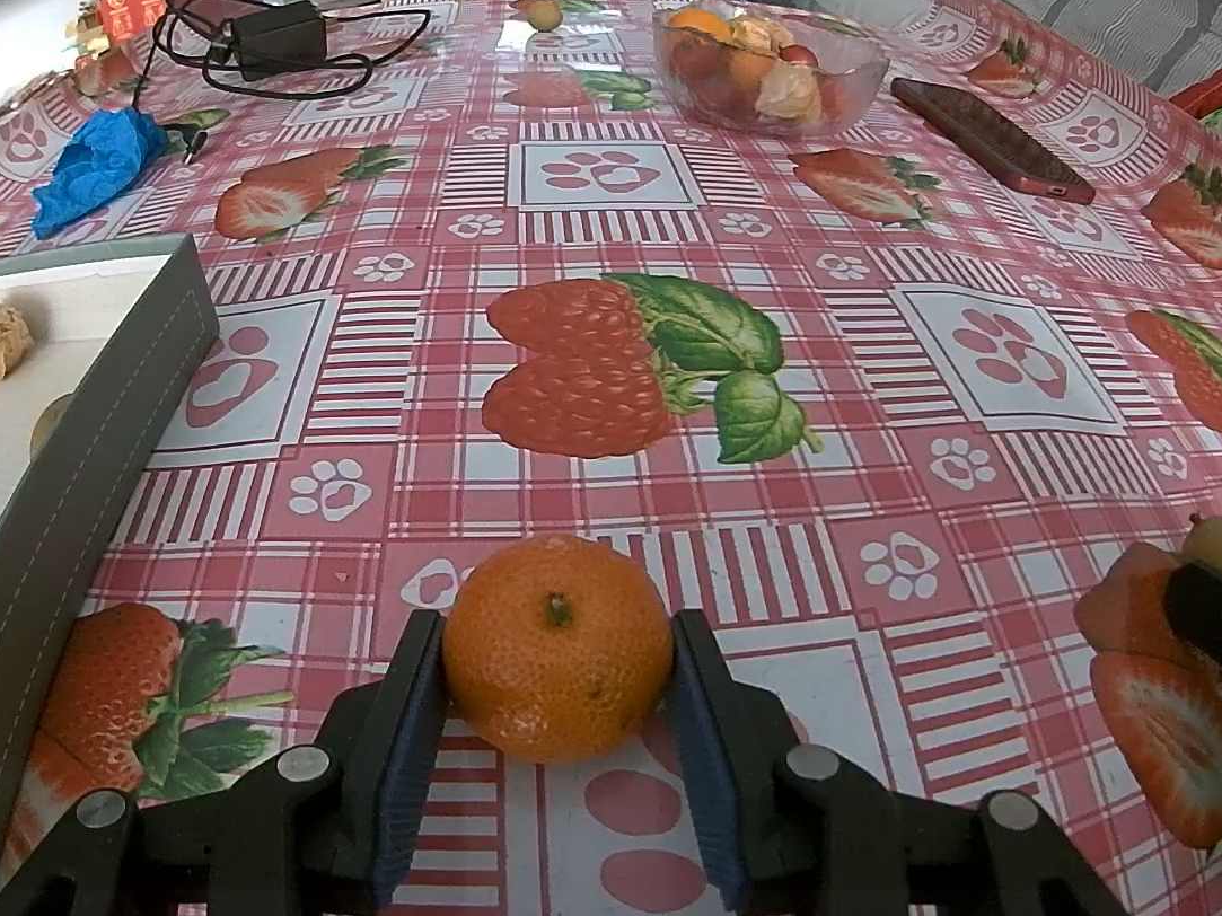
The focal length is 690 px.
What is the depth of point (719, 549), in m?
0.143
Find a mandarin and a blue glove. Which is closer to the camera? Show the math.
Mandarin: pixel (556, 644), depth ~ 9.7 cm
Blue glove: pixel (111, 150), depth ~ 28.9 cm
Compare the depths: 9.7 < 28.9
Closer: mandarin
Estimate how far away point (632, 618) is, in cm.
10.2
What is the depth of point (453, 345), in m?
0.190
